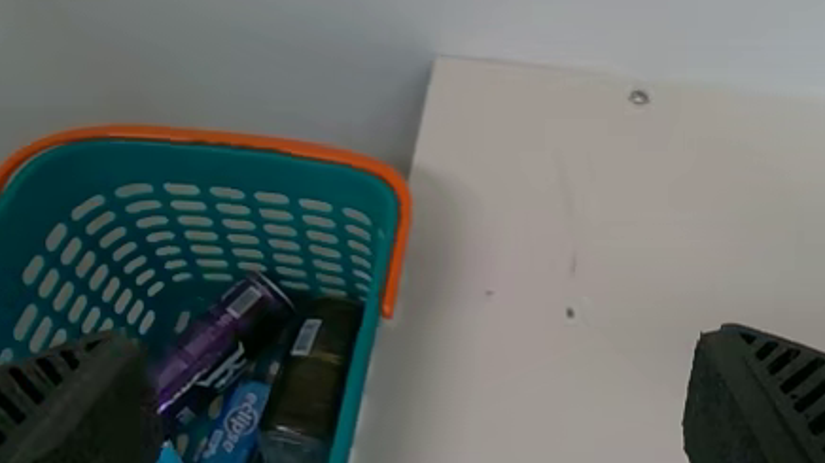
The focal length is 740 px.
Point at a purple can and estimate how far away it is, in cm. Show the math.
Position in the image: (243, 324)
Edge pixels: (191, 325), (239, 373)
Size in pixels = sqrt((239 - 191)^2 + (373 - 325)^2) = 68 px
True size: about 5.3 cm
Depth = focal length * true size / size in pixels = 740 * 5.3 / 68 = 57.7 cm
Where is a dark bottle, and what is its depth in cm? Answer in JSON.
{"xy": [298, 424], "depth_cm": 52.7}
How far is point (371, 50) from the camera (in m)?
0.614
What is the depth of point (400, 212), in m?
0.468
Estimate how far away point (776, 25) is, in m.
0.541
